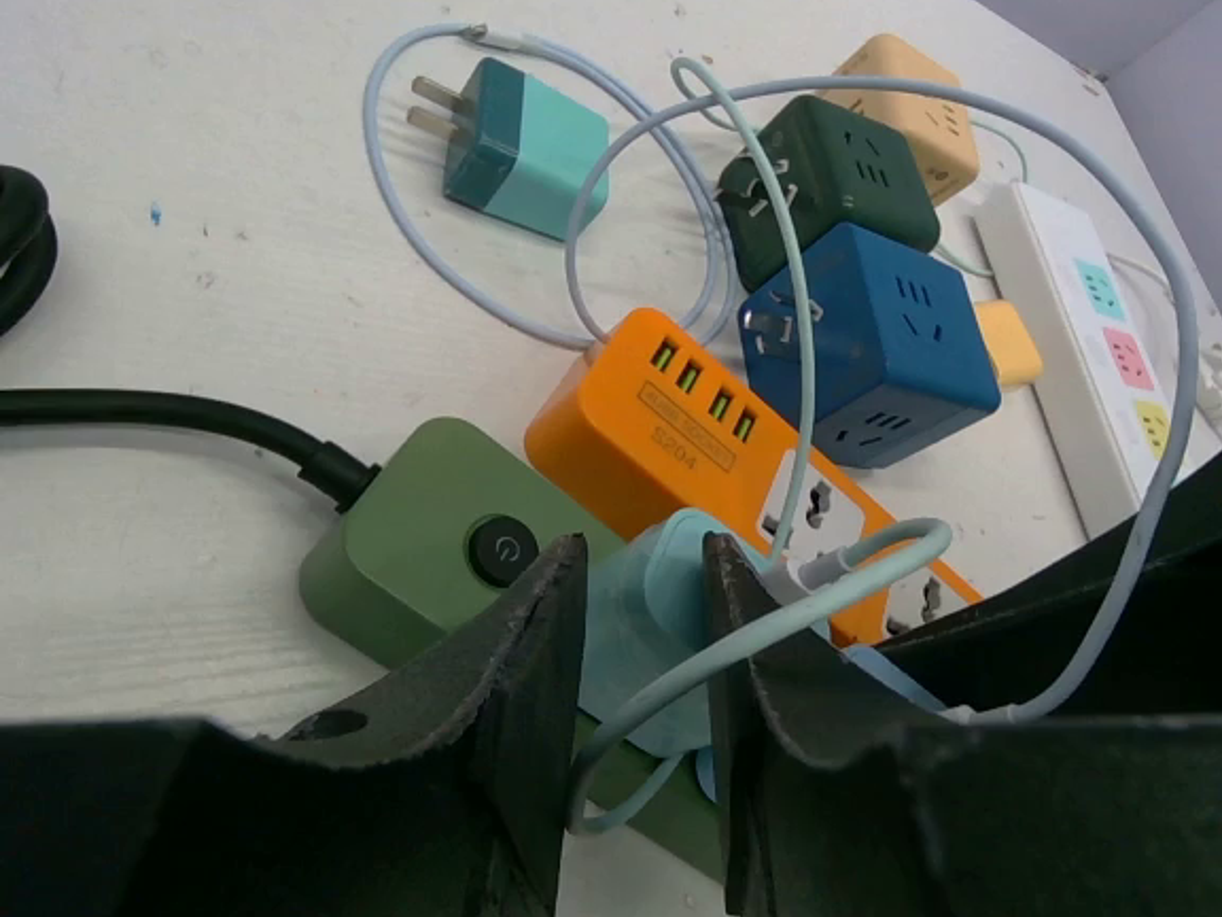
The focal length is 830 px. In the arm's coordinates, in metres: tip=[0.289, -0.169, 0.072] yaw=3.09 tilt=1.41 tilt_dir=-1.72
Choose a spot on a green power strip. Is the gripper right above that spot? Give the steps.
Green power strip: at (455, 516)
Going straight down, the gripper lands at: (646, 553)
Error right in the picture ≈ -0.023 m
Error up in the picture ≈ 0.016 m
Picture right, in the arm's axes = (cos(yaw), sin(yaw)) = (cos(3.09), sin(3.09)) = (-0.999, 0.052)
Picture up, in the arm's axes = (-sin(yaw), cos(yaw)) = (-0.052, -0.999)
Move = error right × picture right + error up × picture up = -0.023 × (-0.999, 0.052) + 0.016 × (-0.052, -0.999) = (0.022, -0.017) m
Goal = tip + move = (0.289, -0.169) + (0.022, -0.017) = (0.311, -0.186) m
Distance to move = √(0.022² + (-0.017)²) = 0.028 m
Lined up (within 0.02 m)? 0.028 ≥ 0.02, so no
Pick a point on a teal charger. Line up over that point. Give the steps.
Teal charger: at (525, 145)
Going straight down, the gripper lands at: (646, 553)
Error right in the picture ≈ -0.019 m
Error up in the picture ≈ 0.134 m
Picture right, in the arm's axes = (cos(yaw), sin(yaw)) = (cos(3.09), sin(3.09)) = (-0.999, 0.052)
Picture up, in the arm's axes = (-sin(yaw), cos(yaw)) = (-0.052, -0.999)
Move = error right × picture right + error up × picture up = -0.019 × (-0.999, 0.052) + 0.134 × (-0.052, -0.999) = (0.012, -0.135) m
Goal = tip + move = (0.289, -0.169) + (0.012, -0.135) = (0.301, -0.304) m
Distance to move = √(0.012² + (-0.135)²) = 0.136 m
Already lined up (within 0.02 m)? 0.136 ≥ 0.02, so no
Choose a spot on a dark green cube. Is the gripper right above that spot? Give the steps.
Dark green cube: at (851, 166)
Going straight down, the gripper lands at: (646, 553)
Error right in the picture ≈ 0.087 m
Error up in the picture ≈ 0.165 m
Picture right, in the arm's axes = (cos(yaw), sin(yaw)) = (cos(3.09), sin(3.09)) = (-0.999, 0.052)
Picture up, in the arm's axes = (-sin(yaw), cos(yaw)) = (-0.052, -0.999)
Move = error right × picture right + error up × picture up = 0.087 × (-0.999, 0.052) + 0.165 × (-0.052, -0.999) = (-0.095, -0.160) m
Goal = tip + move = (0.289, -0.169) + (-0.095, -0.160) = (0.194, -0.329) m
Distance to move = √((-0.095)² + (-0.160)²) = 0.186 m
Lined up (within 0.02 m)? 0.186 ≥ 0.02, so no
